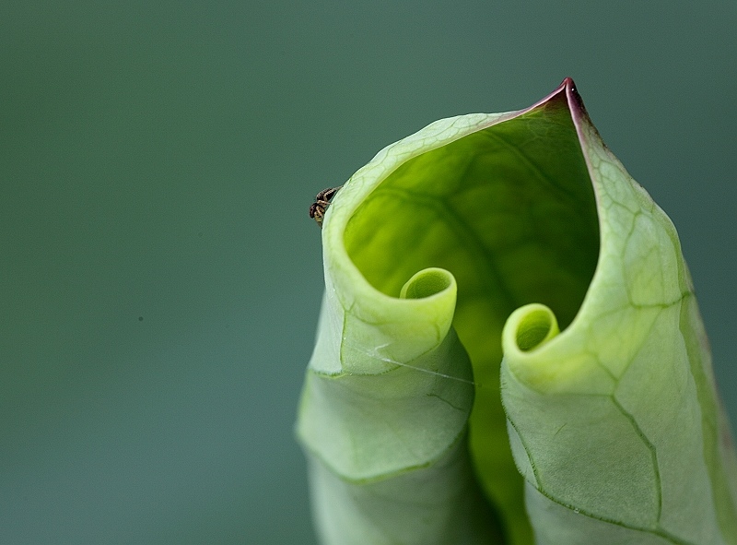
* **real length of the thin web thread (centimetres):** 2.0
